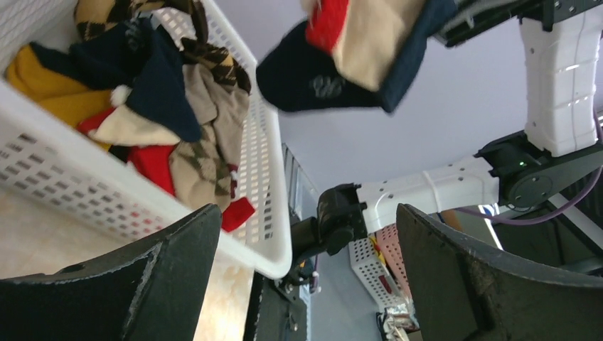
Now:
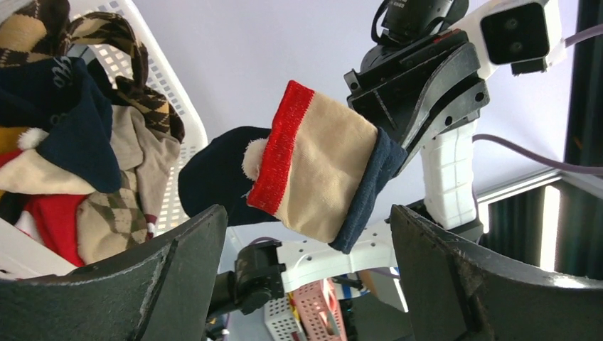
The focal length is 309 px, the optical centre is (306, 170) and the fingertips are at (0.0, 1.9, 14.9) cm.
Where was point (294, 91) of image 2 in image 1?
out of view
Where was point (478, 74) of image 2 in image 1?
out of view
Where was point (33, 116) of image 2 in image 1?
[119, 78]
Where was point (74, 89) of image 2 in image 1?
[146, 48]
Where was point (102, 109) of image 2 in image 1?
[173, 64]
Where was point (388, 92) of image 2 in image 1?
out of view
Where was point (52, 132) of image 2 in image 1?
[135, 87]
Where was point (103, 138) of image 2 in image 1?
[178, 90]
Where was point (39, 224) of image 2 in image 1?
[141, 172]
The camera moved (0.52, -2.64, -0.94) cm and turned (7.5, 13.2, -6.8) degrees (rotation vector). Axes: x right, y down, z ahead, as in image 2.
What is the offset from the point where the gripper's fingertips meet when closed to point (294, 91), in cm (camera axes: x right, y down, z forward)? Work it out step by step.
In image 1: out of view, so can't triangulate
Estimated depth ≈ 14.4 cm
Right of the camera = (x − centre x) × depth ÷ focal length = (294 − 306) × 14.4 ÷ 309 = -0.6 cm
Down from the camera = (y − centre y) × depth ÷ focal length = (91 − 170) × 14.4 ÷ 309 = -3.7 cm
Offset = (right, down, depth) − fingertips = (-0.6, -3.7, 14.4) − (0.0, 1.9, 14.9) = (-0.6, -5.6, -0.5) cm
Would closing now pinch that exact spot? no
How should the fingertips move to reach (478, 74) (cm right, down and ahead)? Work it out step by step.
In image 1: out of view, so can't triangulate
Estimated depth ≈ 25.5 cm
Right of the camera ≈ 14.4 cm
Down from the camera ≈ -8.0 cm
Offset = (right, down, depth) − fingertips = (14.4, -8.0, 25.5) − (0.0, 1.9, 14.9) = (14.4, -9.9, 10.6) cm
Would closing now pinch that exact spot? no
